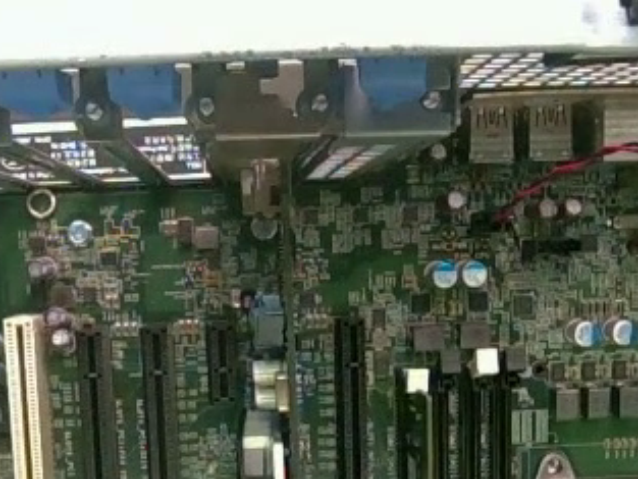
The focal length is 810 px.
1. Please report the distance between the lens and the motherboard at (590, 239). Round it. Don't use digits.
Twenty-six centimetres
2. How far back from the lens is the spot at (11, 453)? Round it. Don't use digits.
Twenty-five centimetres
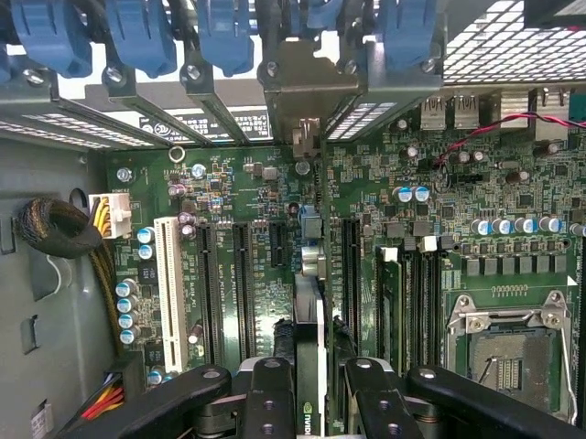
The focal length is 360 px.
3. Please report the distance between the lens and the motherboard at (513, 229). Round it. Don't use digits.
Twenty-one centimetres
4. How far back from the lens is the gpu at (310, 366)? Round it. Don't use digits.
Twelve centimetres
